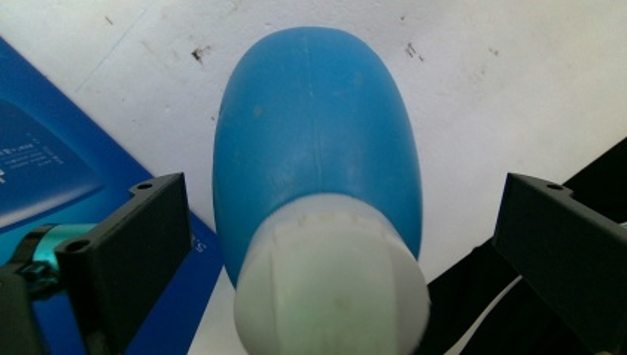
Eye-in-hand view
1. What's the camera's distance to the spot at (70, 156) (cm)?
18.2
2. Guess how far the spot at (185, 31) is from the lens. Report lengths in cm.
21.1
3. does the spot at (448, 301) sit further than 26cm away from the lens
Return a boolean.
true
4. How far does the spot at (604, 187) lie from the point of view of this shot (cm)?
30.1
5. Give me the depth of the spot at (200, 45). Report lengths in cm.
21.4
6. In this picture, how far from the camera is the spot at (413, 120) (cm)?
23.6
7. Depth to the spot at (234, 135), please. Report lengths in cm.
7.2
